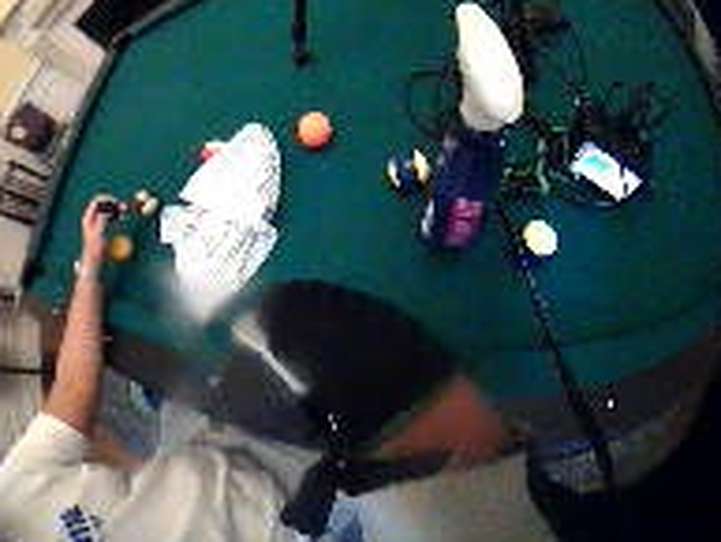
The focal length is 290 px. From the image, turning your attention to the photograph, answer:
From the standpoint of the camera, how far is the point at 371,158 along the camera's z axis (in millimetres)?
462

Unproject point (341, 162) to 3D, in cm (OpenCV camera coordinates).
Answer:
(-2.5, -18.1, 47.1)

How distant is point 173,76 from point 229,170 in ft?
1.759

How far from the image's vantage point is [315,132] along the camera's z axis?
1.463ft

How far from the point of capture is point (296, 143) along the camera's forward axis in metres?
0.493

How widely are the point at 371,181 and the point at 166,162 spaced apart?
0.499 m

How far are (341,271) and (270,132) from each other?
1.025ft

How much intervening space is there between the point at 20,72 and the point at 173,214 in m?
2.862

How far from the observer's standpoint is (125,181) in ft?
1.864

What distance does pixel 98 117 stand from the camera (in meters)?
0.670

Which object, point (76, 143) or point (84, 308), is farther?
point (76, 143)

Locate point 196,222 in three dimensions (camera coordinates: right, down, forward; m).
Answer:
(-0.294, -0.083, 0.463)

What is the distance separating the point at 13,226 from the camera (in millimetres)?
1283

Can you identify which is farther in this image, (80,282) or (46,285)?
(46,285)

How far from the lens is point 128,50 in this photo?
738 millimetres

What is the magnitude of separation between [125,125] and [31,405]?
2.407 meters

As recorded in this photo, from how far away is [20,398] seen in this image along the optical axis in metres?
1.106

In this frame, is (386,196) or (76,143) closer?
(386,196)

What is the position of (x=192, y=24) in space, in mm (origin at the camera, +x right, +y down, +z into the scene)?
(-529, -878, 658)

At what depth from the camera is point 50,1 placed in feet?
2.307

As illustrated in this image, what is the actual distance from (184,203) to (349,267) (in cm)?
37.6
